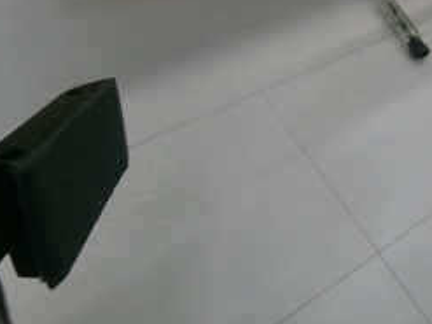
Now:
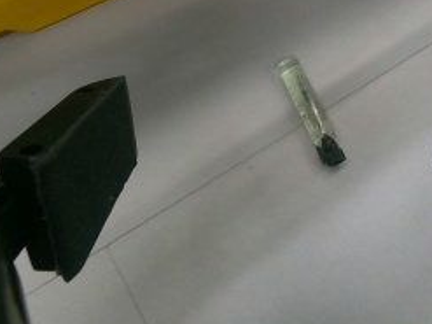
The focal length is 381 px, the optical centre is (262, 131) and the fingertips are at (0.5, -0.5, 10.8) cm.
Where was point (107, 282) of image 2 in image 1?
[266, 113]
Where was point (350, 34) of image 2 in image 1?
out of view
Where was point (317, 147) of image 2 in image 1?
[407, 43]
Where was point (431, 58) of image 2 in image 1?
out of view
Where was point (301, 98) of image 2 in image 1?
[391, 13]
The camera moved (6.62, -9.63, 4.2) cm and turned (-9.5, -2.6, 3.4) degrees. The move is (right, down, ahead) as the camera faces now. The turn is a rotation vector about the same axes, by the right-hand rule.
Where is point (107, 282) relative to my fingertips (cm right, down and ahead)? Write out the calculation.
In image 1: (266, 113)
Lens distortion: small
Without the rotation = (266, 113) rotated by (9.5, 2.6, -3.4) degrees = (281, 48)
Disparity in y = 48 - 282 = -234 px
Pixels from centre = 48 - 131 = -83 px
Depth = (focal length · move down - pixels from centre · move ahead) / disparity = (381 · (-9.63) - (-83) · 4.2) / (-234) = (-3669.03 - (-348.6)) / (-234) = -3320.43 / (-234) = 14.2 cm
Right of the camera = (x - centre x) · depth / focal length = (107 - 262) · 14.2 / 381 = -5.8 cm
Down from the camera = (y - centre y) · depth / focal length = (282 - 131) · 14.2 / 381 = 5.6 cm
From the fingertips = (right, down, depth) - fingertips = (-5.8, 5.6, 14.2) - (0.5, -0.5, 10.8) = (-6.3, 6.1, 3.4) cm
Is that point where the fingertips would close? no
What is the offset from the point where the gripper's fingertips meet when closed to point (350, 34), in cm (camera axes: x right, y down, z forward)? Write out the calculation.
In image 1: out of view, so can't triangulate
Depth by eye ≈ 18.7 cm
Right of the camera = (x - centre x) · depth / focal length = (350 - 262) · 18.7 / 381 = 4.3 cm
Down from the camera = (y - centre y) · depth / focal length = (34 - 131) · 18.7 / 381 = -4.8 cm
From the fingertips = (right, down, depth) - fingertips = (4.3, -4.8, 18.7) - (0.5, -0.5, 10.8) = (3.8, -4.3, 7.9) cm
Is that point where the fingertips would close? no
